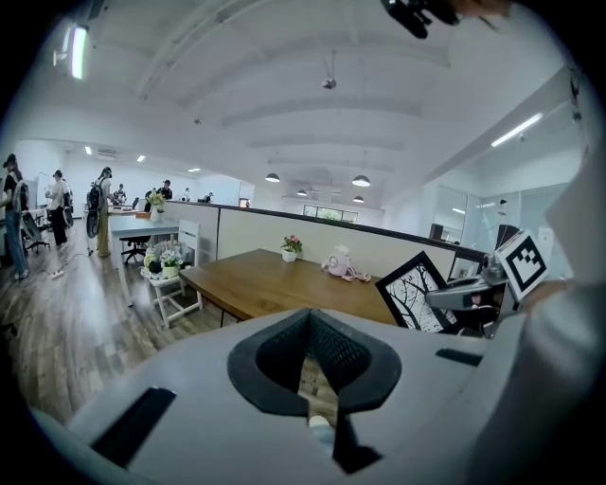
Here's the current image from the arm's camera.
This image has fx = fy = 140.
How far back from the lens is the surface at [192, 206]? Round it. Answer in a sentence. Judging by eye, the surface at [192, 206] is 4 ft from the camera.
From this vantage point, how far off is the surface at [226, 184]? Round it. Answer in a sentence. Along the camera's viewing axis, the surface at [226, 184] is 16 ft out.
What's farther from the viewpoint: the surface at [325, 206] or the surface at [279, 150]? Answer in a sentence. Between the surface at [279, 150] and the surface at [325, 206], the one that lies farther from the camera is the surface at [325, 206].
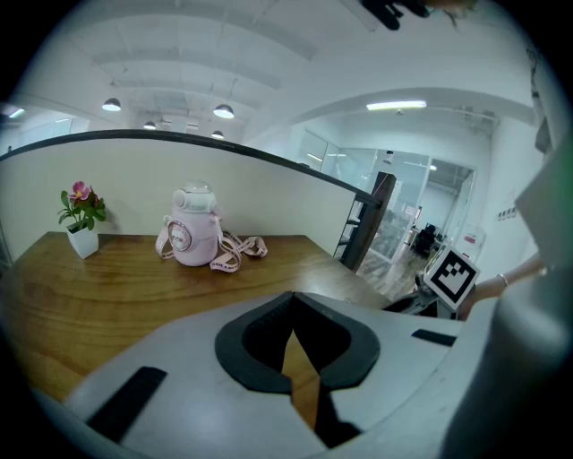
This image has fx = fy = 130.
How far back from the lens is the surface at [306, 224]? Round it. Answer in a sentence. Judging by eye, the surface at [306, 224] is 2 ft from the camera.
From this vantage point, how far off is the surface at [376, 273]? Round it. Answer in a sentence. Along the camera's viewing axis, the surface at [376, 273] is 7 ft out.
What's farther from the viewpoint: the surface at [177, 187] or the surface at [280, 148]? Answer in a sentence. Between the surface at [280, 148] and the surface at [177, 187], the one that lies farther from the camera is the surface at [280, 148].
